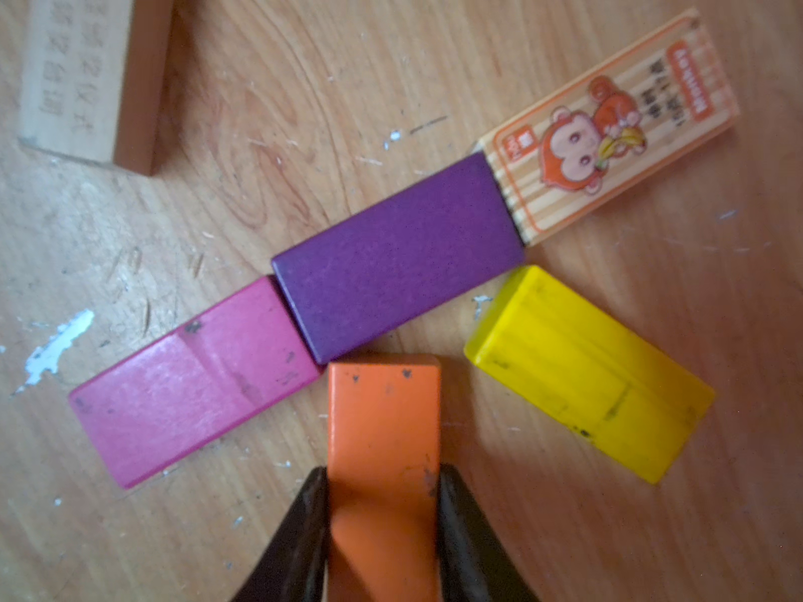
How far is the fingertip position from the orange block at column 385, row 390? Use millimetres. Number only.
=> 30
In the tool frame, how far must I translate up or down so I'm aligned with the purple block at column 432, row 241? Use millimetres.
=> up by 60
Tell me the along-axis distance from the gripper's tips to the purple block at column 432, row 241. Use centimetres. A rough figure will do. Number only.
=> 2
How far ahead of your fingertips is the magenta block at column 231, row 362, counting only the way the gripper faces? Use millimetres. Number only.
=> 8
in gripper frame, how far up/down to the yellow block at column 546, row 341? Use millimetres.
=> up by 37
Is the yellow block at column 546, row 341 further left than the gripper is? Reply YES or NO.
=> NO.
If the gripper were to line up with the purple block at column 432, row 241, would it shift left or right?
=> right
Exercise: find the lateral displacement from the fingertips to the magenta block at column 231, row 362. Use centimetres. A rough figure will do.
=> left by 4
